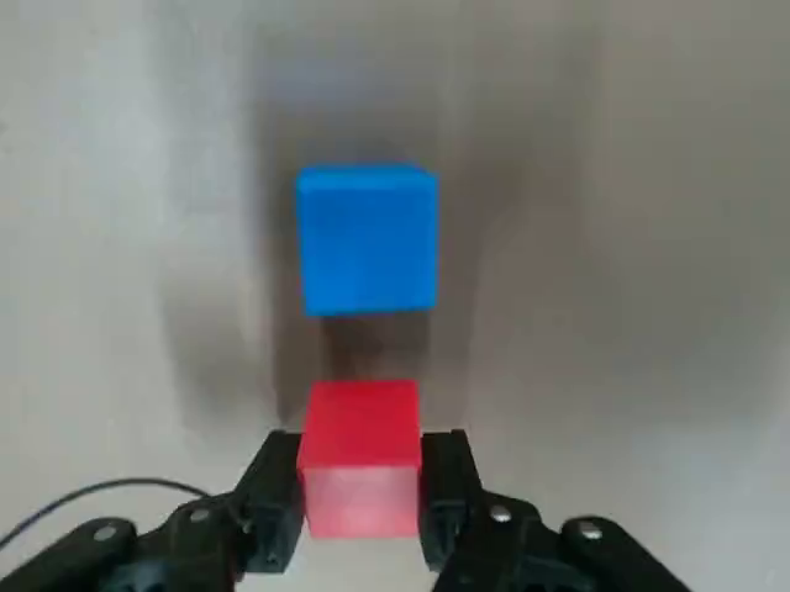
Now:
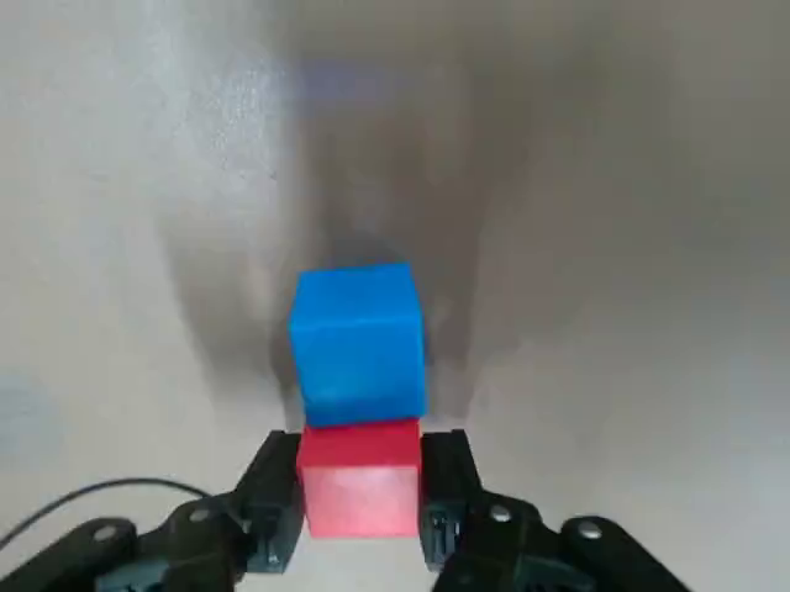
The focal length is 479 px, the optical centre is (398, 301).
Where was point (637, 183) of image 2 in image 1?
[643, 100]
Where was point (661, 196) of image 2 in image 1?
[663, 117]
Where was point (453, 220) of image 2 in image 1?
[469, 118]
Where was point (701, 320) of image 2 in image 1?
[696, 255]
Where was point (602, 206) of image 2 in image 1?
[611, 121]
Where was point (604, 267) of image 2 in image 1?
[609, 187]
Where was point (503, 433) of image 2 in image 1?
[501, 371]
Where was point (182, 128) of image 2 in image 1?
out of view
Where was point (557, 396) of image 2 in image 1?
[557, 330]
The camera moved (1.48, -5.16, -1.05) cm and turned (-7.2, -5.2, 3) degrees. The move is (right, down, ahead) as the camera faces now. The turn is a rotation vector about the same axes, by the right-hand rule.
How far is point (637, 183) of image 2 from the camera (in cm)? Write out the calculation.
Match in image 1: (643, 100)
Lens distortion: small
Corrected for the turn = (643, 100) rotated by (7.2, 5.2, -3) degrees = (706, -5)
Shift in y = -5 - 183 = -188 px
Pixels from centre = -5 - 301 = -306 px
Depth = (focal length × move down - pixels from centre × move ahead) / shift = (479 × (-5.16) - (-306) × (-1.05)) / (-188) = (-2471.64 - 321.3) / (-188) = -2792.94 / (-188) = 14.9 cm
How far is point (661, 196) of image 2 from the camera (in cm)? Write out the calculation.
Match in image 1: (663, 117)
Lens distortion: small
Corrected for the turn = (663, 117) rotated by (7.2, 5.2, -3) degrees = (729, 13)
Shift in y = 13 - 196 = -183 px
Pixels from centre = 13 - 301 = -288 px
Depth = (focal length × move down - pixels from centre × move ahead) / shift = (479 × (-5.16) - (-288) × (-1.05)) / (-183) = (-2471.64 - 302.4) / (-183) = -2774.04 / (-183) = 15.2 cm
